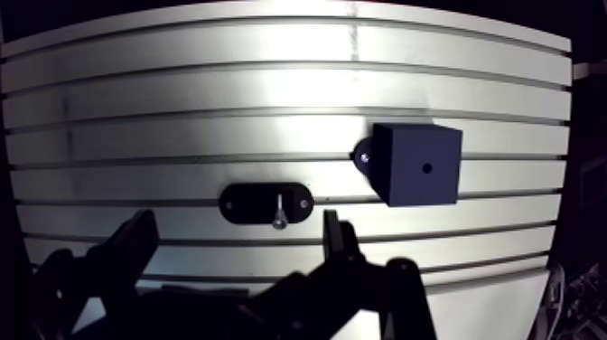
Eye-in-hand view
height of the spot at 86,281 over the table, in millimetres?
Its height is 260 millimeters.

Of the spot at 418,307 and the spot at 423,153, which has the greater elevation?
It's the spot at 418,307.

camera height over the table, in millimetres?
It's 372 millimeters up.

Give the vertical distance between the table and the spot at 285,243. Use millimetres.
It's 0 millimeters up.

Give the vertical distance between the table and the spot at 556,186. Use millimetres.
It's 0 millimeters up.

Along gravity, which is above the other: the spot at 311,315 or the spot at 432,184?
It's the spot at 311,315.

